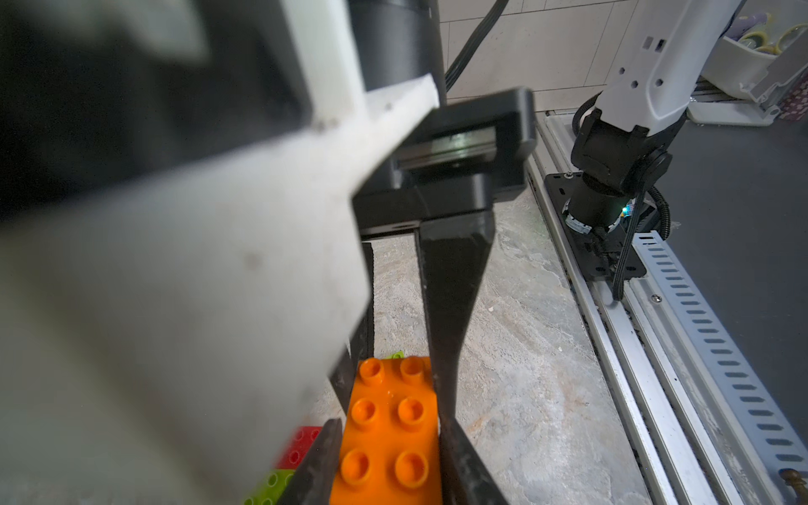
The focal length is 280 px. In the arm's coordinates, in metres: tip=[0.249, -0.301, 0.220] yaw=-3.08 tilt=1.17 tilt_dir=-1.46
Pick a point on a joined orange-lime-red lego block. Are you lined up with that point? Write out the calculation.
Joined orange-lime-red lego block: at (388, 472)
Going straight down, the gripper lands at: (393, 424)
Offset right in the picture ≈ 0.000 m
Offset up in the picture ≈ -0.014 m
Picture right, in the arm's axes = (cos(yaw), sin(yaw)) = (cos(-3.08), sin(-3.08)) = (-0.998, -0.062)
Picture up, in the arm's axes = (-sin(yaw), cos(yaw)) = (0.062, -0.998)
Move = offset right · picture right + offset up · picture up = 0.000 · (-0.998, -0.062) + (-0.014) · (0.062, -0.998) = (-0.001, 0.014) m
Goal = tip + move = (0.249, -0.301) + (-0.001, 0.014) = (0.248, -0.287) m
Distance to move = √((-0.001)² + 0.014²) = 0.014 m
Lined up (within 0.02 m)? 0.014 < 0.02, so yes
